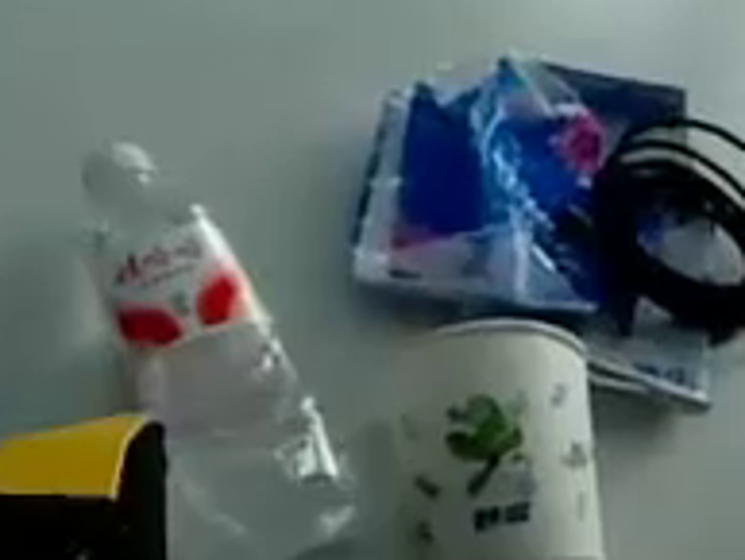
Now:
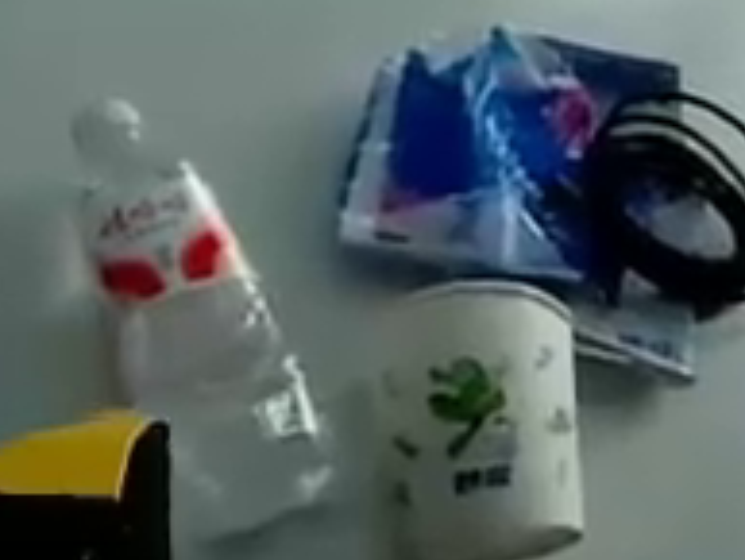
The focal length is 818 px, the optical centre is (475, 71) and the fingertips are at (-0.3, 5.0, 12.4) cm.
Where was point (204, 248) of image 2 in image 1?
[219, 293]
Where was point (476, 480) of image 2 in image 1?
[496, 517]
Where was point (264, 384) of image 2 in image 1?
[283, 426]
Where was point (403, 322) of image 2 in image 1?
[419, 362]
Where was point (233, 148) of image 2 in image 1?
[243, 185]
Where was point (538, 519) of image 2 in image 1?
[557, 552]
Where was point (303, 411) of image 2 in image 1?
[322, 452]
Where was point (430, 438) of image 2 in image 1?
[450, 477]
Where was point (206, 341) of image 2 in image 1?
[223, 385]
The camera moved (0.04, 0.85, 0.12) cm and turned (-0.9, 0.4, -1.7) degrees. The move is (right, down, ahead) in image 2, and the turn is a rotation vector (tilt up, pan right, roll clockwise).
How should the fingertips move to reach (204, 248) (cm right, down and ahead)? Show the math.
Same point in image 1: (219, 293)
Lens distortion: too large to triangulate
Depth by eye ≈ 24.8 cm
Right of the camera ≈ -8.7 cm
Down from the camera ≈ 5.7 cm
Offset = (right, down, depth) - fingertips = (-8.7, 5.7, 24.8) - (-0.3, 5.0, 12.4) = (-8.4, 0.7, 12.4) cm
Between the fingers? no
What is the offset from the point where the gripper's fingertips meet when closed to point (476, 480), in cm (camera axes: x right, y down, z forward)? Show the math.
Same point in image 1: (496, 517)
Lens distortion: too large to triangulate
Depth by eye ≈ 21.0 cm
Right of the camera ≈ 0.0 cm
Down from the camera ≈ 11.5 cm
Offset = (right, down, depth) - fingertips = (0.0, 11.5, 21.0) - (-0.3, 5.0, 12.4) = (0.3, 6.5, 8.6) cm
Between the fingers? no
